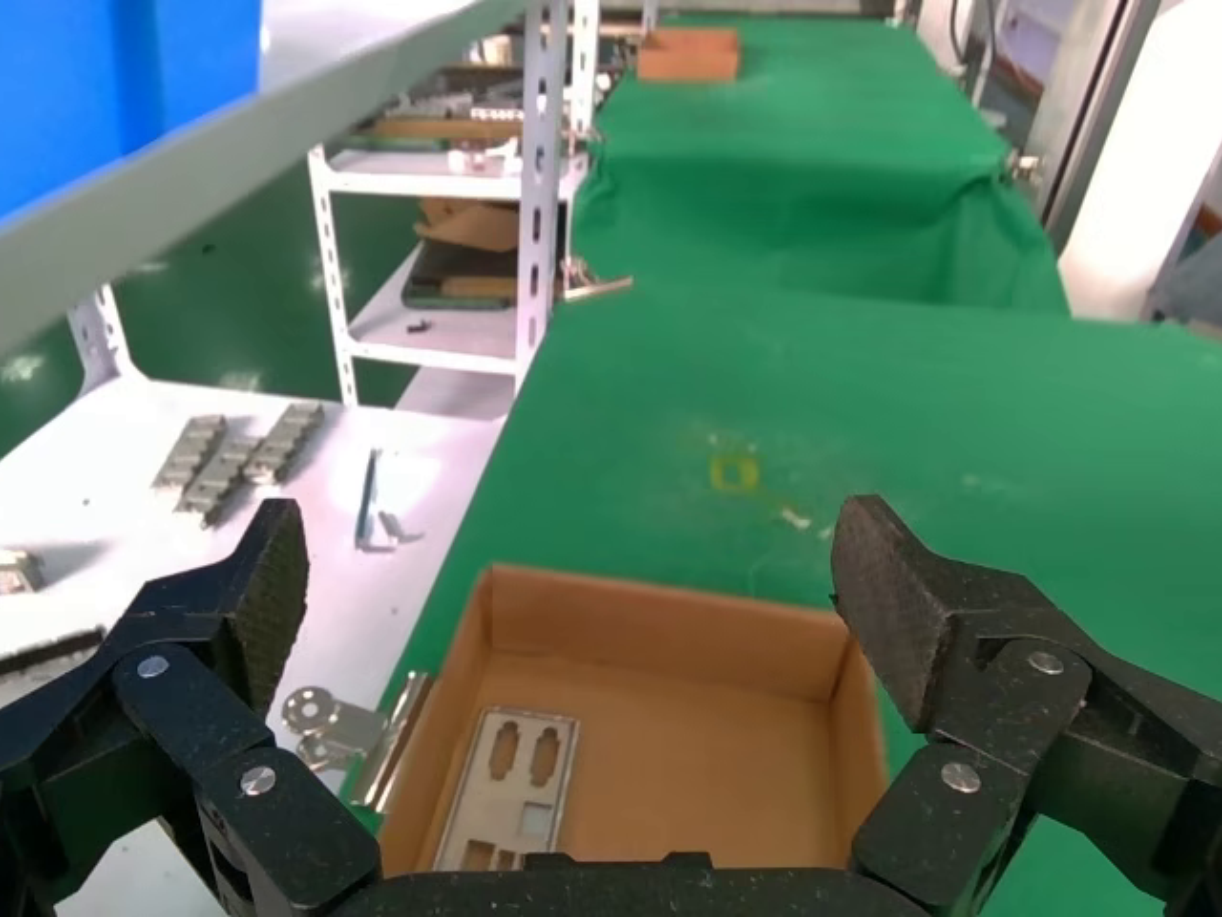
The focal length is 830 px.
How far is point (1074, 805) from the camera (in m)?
0.102
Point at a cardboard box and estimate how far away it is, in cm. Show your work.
Position in the image: (690, 56)
Edge pixels: (640, 55), (737, 55)
Size in the image = 737 - 640 = 97 px
True size ≈ 17.5 cm
Distance = focal length × true size / size in the image = 830 × 17.5 / 97 = 149.7 cm
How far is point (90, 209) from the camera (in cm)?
18.1
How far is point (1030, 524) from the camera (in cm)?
51.2
